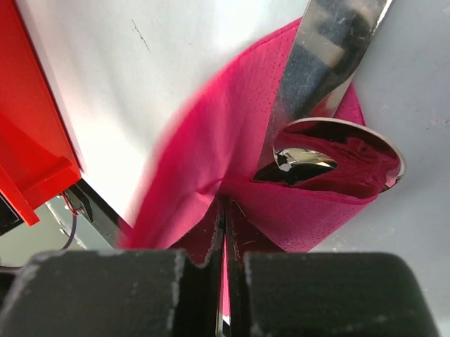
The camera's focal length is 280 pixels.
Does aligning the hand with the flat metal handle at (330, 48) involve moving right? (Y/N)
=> Y.
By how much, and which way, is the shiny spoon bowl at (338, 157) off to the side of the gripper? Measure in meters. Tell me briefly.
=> Best guess: 0.038 m right.
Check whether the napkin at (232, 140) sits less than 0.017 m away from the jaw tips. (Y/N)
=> N.
